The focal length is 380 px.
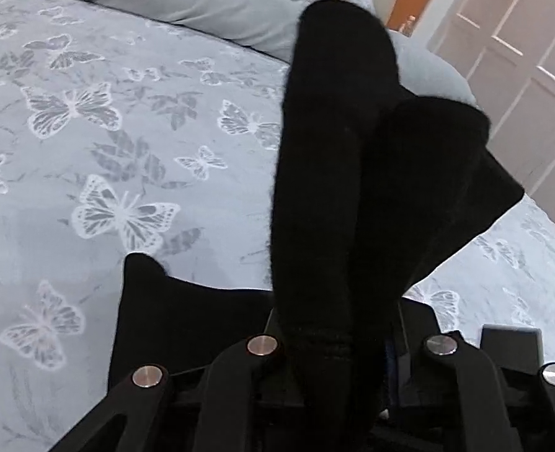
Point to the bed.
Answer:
[14,142]

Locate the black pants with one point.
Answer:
(330,167)

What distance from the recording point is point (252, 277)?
1.279 ft

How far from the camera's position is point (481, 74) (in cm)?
183.5

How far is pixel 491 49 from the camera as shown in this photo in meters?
1.755

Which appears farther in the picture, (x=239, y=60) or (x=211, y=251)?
(x=239, y=60)

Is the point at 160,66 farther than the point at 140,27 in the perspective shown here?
No

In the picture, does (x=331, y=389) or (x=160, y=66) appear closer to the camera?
(x=331, y=389)

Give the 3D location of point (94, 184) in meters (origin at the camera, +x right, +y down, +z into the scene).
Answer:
(-0.207, -0.038, 0.391)

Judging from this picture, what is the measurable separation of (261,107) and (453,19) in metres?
2.135

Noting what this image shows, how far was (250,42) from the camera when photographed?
88.5 centimetres

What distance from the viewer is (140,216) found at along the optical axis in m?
0.389

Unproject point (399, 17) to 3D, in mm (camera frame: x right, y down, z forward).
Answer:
(738, -1319, 2073)

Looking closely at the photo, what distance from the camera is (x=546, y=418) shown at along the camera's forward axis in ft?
0.180

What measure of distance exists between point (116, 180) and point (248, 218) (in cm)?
16.3

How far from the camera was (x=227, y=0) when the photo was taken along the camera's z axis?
839 millimetres

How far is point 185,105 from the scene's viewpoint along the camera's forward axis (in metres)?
0.579

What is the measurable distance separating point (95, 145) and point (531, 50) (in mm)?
2017

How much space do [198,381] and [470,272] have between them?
559 millimetres
